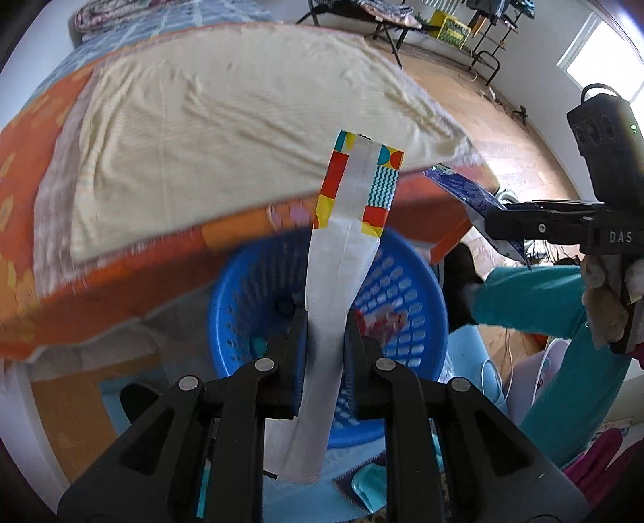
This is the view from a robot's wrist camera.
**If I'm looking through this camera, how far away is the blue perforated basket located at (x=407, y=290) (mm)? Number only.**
308

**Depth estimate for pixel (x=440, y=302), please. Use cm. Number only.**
25.9

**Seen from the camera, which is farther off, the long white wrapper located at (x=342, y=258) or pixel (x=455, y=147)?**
pixel (x=455, y=147)

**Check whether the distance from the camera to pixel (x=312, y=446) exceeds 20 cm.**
No

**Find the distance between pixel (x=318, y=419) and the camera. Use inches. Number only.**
3.6

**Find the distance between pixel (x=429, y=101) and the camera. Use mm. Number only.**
382

